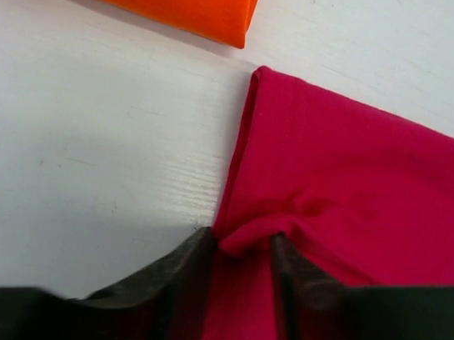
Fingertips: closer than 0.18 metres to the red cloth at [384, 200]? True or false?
true
